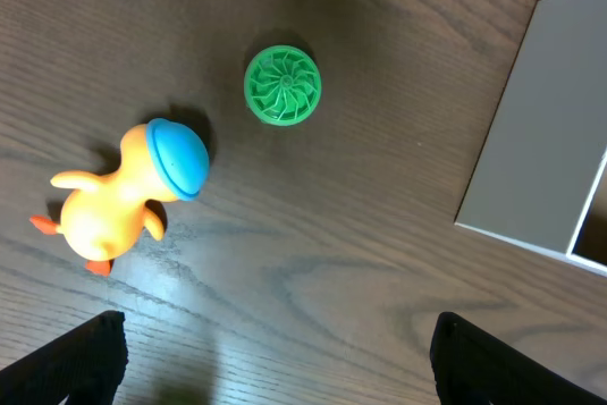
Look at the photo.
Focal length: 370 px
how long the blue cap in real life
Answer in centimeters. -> about 5.0 centimetres
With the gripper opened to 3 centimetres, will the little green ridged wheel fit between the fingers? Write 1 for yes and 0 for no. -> 0
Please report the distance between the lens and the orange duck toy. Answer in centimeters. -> about 21.3 centimetres
